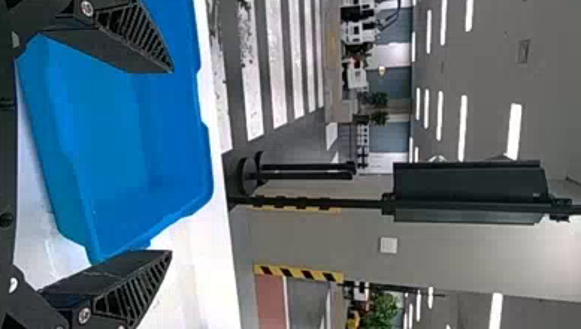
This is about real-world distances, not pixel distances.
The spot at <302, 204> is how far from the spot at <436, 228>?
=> approximately 1.20 metres
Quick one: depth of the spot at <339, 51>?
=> approximately 7.45 metres
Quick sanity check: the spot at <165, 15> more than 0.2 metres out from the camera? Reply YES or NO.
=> YES
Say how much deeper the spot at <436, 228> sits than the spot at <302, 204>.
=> approximately 0.58 metres
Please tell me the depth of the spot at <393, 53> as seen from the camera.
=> approximately 10.13 metres
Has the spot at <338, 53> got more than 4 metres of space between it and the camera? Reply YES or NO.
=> YES
